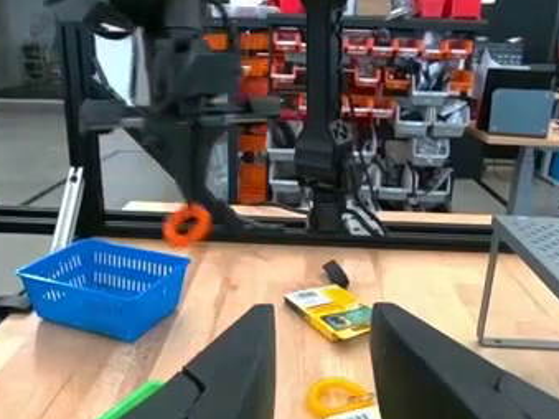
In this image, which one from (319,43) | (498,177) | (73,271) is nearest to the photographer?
(73,271)

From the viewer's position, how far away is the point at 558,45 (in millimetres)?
4798

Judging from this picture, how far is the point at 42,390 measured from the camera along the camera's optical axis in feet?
1.468

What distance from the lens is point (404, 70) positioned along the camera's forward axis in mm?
2339

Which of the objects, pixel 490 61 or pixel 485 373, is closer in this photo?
pixel 485 373

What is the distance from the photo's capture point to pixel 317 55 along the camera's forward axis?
2.372ft

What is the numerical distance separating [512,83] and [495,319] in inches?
74.77

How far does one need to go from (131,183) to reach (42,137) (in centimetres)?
136.6

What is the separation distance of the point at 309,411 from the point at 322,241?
14.89 inches

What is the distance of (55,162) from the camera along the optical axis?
13.039 feet

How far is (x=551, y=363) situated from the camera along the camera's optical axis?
520mm

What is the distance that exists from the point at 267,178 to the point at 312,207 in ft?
5.969

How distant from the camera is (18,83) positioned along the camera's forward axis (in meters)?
4.951

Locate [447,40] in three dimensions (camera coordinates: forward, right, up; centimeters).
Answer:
(229.1, 71.2, 71.4)

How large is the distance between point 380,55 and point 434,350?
237.4cm

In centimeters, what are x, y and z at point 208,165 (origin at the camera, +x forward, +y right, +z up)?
(49.8, -6.6, 4.0)

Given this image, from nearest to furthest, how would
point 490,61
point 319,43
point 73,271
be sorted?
1. point 73,271
2. point 319,43
3. point 490,61

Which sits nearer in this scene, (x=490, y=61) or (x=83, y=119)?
(x=83, y=119)

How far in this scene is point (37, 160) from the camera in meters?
4.016

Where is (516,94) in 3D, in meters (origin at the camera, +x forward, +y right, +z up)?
(2.229, 0.982, 0.472)

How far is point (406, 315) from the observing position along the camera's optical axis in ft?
0.315

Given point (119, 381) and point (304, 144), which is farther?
point (304, 144)

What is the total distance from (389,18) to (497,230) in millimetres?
1916
